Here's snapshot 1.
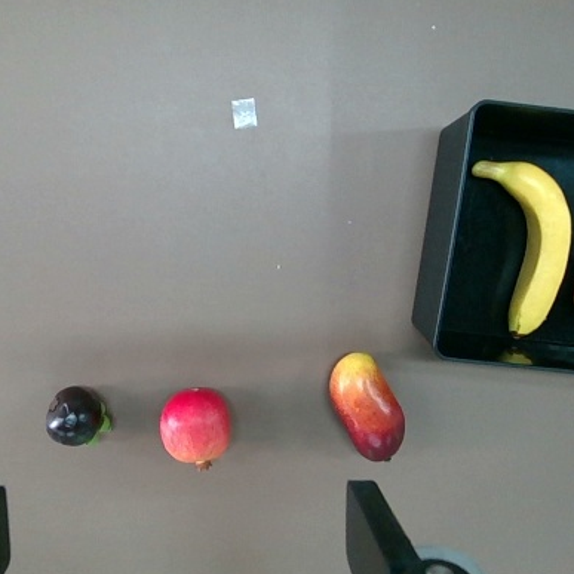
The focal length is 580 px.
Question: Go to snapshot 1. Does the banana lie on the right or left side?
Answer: Right.

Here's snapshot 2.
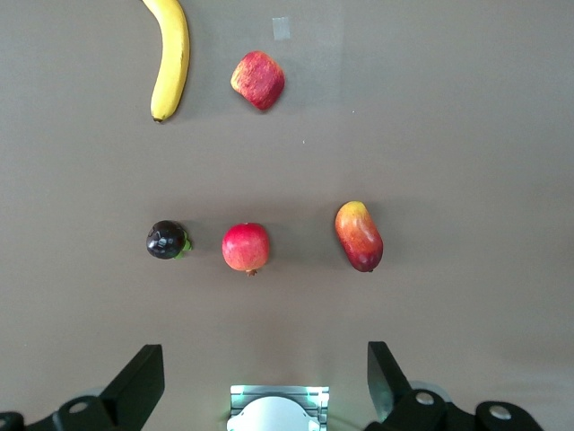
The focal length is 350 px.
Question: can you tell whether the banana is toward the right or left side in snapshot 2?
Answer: Left.

